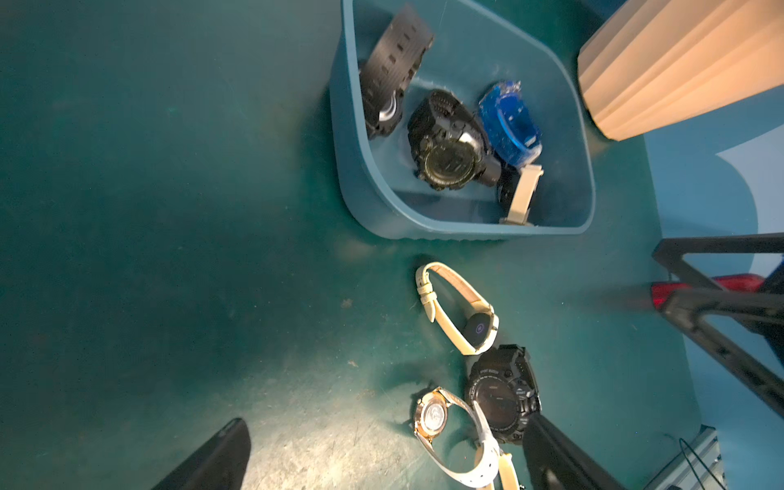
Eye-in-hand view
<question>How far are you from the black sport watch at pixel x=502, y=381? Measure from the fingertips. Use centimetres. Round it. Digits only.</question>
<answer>15</answer>
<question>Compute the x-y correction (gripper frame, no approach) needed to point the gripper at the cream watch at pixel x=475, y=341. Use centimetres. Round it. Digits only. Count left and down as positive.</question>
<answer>(-7, 7)</answer>
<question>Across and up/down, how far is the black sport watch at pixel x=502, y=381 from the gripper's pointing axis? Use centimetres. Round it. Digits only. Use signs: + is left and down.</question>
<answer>(-9, 8)</answer>
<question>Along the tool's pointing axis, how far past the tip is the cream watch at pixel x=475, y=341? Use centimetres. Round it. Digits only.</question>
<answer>11</answer>
